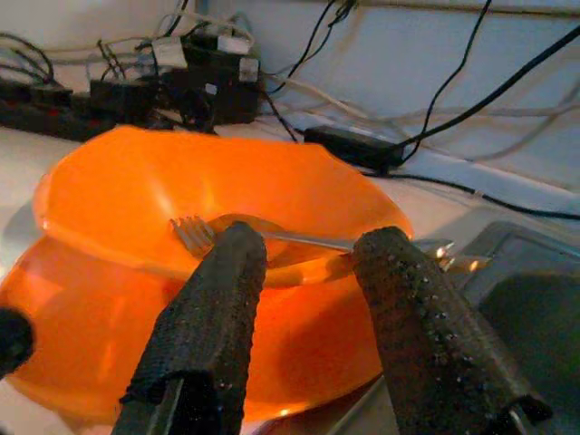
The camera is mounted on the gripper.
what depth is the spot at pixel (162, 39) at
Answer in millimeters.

I'd estimate 559 mm.

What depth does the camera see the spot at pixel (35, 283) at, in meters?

Depth: 0.185 m.

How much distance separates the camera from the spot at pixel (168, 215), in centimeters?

Approximately 25.1 cm.

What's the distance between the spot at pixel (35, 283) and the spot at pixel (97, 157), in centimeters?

Around 8.2 cm, point to point.

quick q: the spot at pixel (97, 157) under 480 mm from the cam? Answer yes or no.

yes

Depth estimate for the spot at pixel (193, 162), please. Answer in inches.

It's about 10.6 in away.

